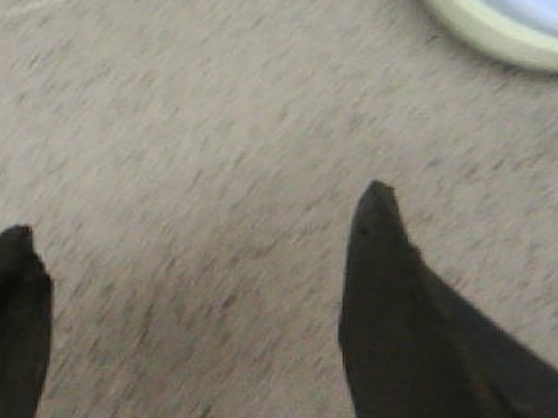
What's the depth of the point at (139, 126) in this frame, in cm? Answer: 32.2 centimetres
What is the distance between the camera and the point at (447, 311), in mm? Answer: 95 millimetres
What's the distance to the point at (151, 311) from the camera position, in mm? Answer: 304 millimetres
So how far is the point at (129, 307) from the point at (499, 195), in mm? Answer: 154 millimetres
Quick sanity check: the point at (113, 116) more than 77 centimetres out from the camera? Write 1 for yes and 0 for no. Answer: 0
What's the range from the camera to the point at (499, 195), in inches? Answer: 13.0 inches
